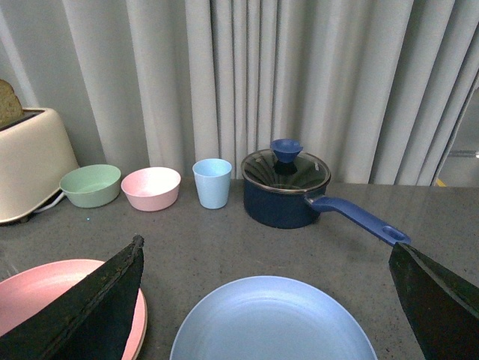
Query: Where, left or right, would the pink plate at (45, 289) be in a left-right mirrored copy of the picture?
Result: Right.
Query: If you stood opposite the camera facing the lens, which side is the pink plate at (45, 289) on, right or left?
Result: Right.
